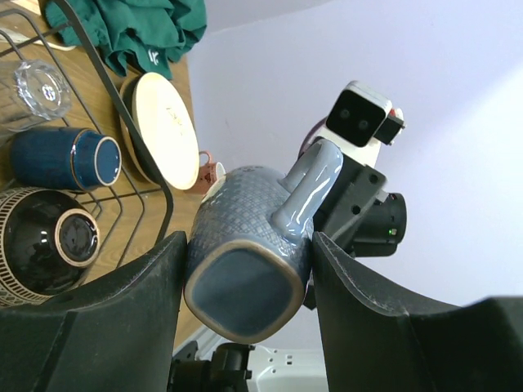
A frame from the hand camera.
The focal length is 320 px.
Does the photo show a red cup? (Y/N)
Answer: Y
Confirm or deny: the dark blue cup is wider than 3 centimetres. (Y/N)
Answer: Y
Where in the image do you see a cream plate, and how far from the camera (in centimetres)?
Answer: <163, 131>, 56 centimetres
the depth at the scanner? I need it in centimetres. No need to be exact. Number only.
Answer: not found
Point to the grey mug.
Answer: <245, 237>
